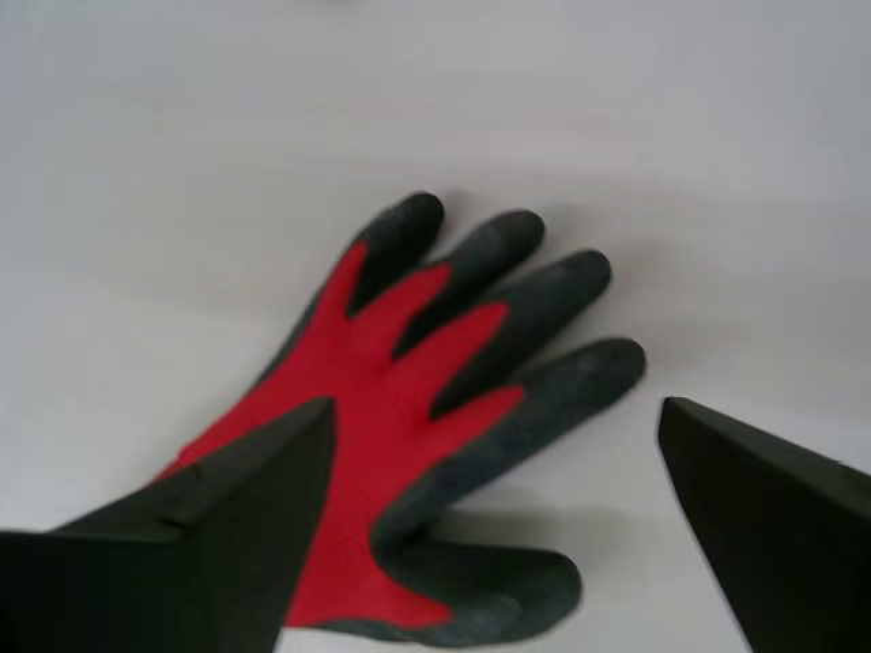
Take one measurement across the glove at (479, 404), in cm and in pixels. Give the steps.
True size ≈ 16.8 cm
Endpoints: (298, 626), (602, 254)
Size in pixels = √((602 - 298)² + (626 - 254)²) = 480 px
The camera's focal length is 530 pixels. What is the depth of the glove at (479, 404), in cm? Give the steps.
Distance = focal length · true size / size in pixels = 530 · 16.8 / 480 = 18.6 cm
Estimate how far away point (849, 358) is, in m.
0.183
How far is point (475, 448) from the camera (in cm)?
17.2
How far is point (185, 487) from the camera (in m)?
0.066
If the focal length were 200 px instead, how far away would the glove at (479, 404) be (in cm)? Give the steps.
Distance = focal length · true size / size in pixels = 200 · 16.8 / 480 = 7.0 cm
